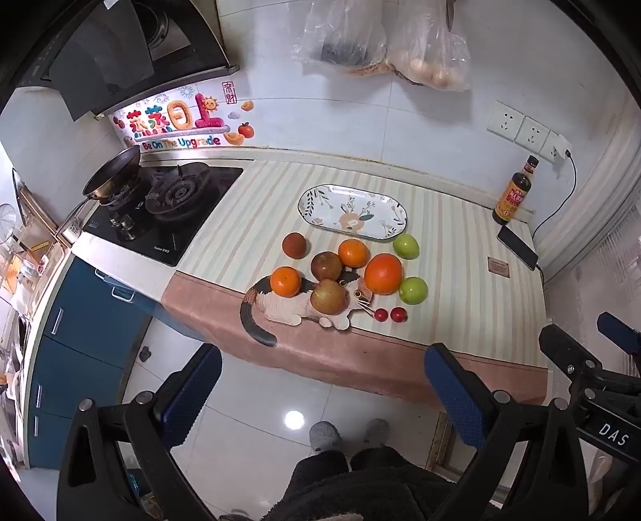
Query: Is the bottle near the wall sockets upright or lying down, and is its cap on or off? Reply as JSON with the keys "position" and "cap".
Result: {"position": "upright", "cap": "on"}
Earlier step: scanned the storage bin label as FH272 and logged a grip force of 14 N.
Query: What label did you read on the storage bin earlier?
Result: FH272
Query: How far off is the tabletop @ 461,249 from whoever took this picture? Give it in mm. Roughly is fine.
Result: approx. 572 millimetres
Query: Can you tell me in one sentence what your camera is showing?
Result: A kitchen seen from above, with fruit, a patterned plate and a cat-shaped item on a striped counter covering, a black stove to the left, and a person's feet on the tiled floor below.
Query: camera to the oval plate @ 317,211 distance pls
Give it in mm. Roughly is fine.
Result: approx. 631 millimetres
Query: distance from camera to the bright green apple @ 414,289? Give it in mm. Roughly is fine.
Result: approx. 467 millimetres
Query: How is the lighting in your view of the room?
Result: It is bright, with a strong spot of light reflecting off the floor tiles.
